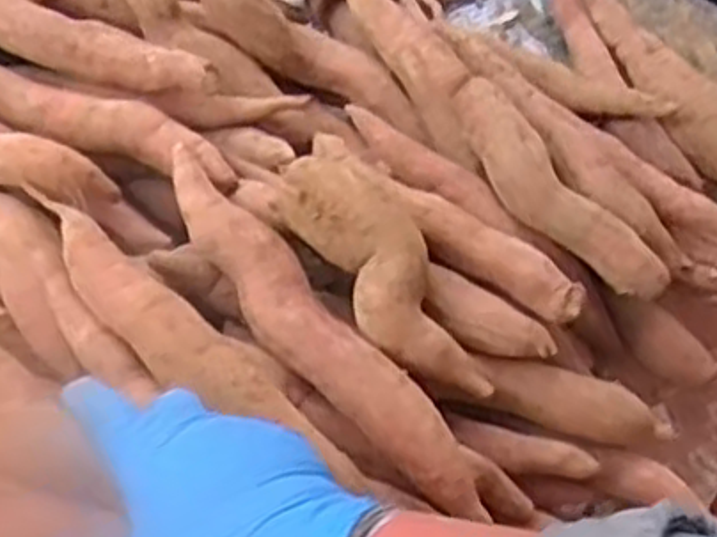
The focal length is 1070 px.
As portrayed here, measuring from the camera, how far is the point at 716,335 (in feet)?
2.195

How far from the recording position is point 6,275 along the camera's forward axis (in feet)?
2.012

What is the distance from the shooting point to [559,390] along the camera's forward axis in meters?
0.596

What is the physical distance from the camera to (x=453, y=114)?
0.668 m

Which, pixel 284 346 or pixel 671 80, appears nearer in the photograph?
pixel 284 346

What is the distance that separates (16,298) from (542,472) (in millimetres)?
303

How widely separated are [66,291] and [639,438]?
32.7 cm

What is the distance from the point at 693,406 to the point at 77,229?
37.9cm

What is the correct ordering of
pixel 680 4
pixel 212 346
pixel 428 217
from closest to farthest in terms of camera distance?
pixel 212 346 < pixel 428 217 < pixel 680 4

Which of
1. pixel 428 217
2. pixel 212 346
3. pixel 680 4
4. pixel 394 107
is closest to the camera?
pixel 212 346

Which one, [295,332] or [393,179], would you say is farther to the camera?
[393,179]

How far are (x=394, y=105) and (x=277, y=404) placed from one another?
0.249m

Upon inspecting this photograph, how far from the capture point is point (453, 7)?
31.93 inches

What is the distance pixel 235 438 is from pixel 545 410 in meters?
0.209

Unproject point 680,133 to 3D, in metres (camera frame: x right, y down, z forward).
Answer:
(0.219, -0.092, 0.708)

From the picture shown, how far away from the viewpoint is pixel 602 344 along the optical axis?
652 millimetres

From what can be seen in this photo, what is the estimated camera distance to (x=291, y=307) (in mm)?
569

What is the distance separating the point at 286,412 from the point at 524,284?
6.00 inches

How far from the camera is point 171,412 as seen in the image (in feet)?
1.512

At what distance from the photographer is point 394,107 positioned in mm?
705

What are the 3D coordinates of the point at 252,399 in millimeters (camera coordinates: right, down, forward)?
(-51, 65, 540)

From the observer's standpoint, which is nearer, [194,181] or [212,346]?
[212,346]

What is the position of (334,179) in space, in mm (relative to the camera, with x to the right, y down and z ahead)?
(-12, -48, 578)
